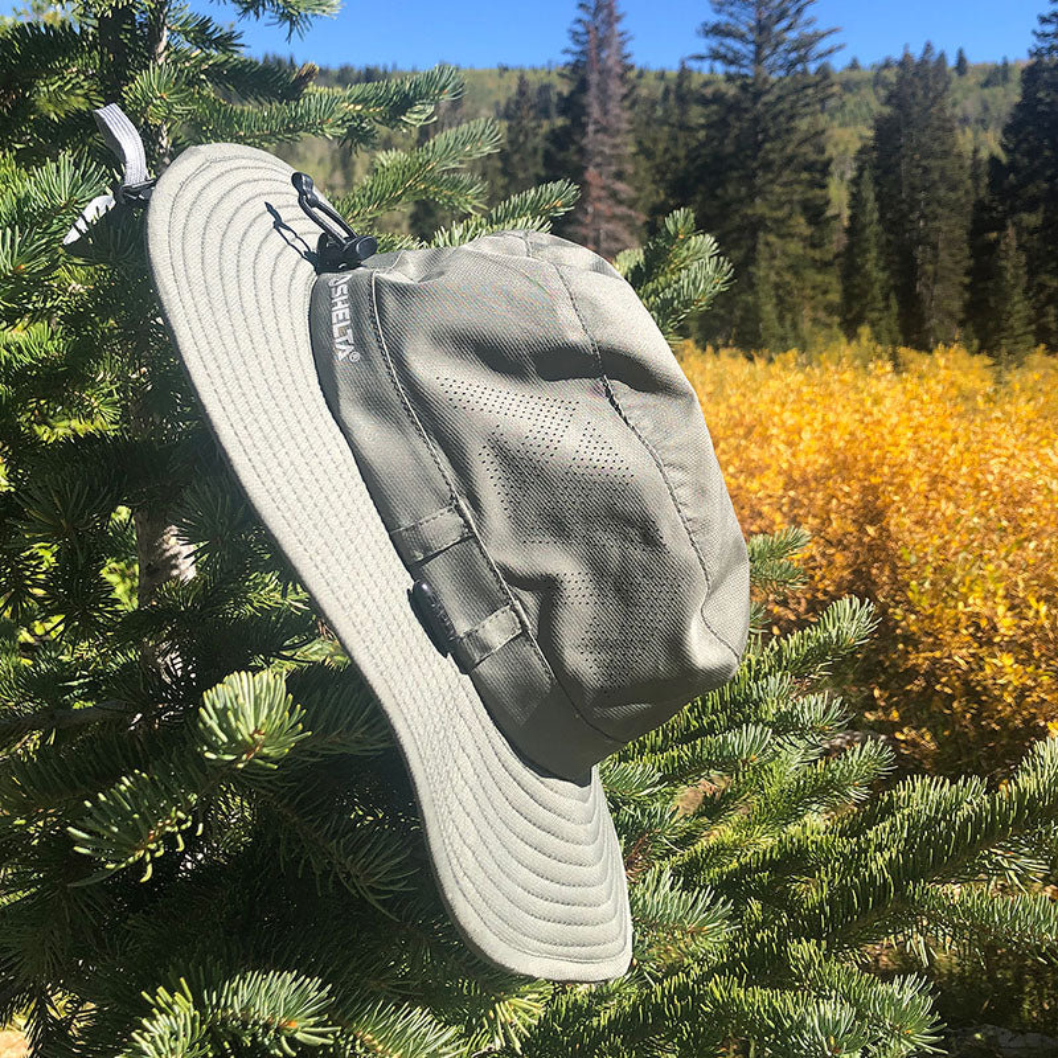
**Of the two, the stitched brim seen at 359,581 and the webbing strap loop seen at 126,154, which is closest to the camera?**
stitched brim

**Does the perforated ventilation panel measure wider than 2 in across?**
Yes

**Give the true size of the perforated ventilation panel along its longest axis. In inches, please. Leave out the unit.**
5.6

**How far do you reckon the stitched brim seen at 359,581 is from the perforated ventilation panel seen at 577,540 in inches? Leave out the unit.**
3.7

